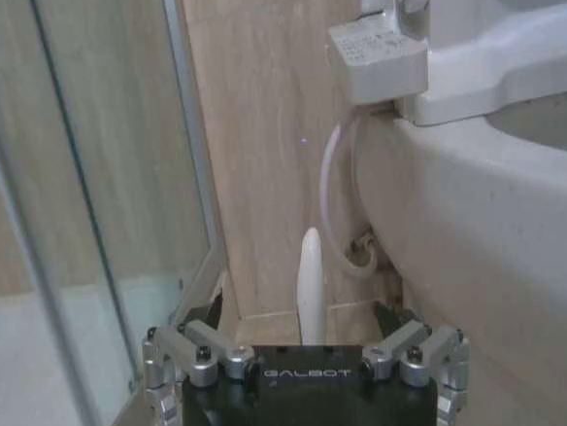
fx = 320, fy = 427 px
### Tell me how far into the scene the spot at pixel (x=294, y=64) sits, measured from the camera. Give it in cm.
~66.8 centimetres.

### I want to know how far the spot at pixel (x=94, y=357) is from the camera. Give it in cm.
~40.1 centimetres.

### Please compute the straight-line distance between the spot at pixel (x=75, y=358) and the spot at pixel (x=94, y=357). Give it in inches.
~1.2 inches.

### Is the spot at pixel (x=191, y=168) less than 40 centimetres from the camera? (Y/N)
N.

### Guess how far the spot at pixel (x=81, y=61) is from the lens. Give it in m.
~0.422 metres.

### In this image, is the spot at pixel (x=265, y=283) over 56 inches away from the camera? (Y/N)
N.

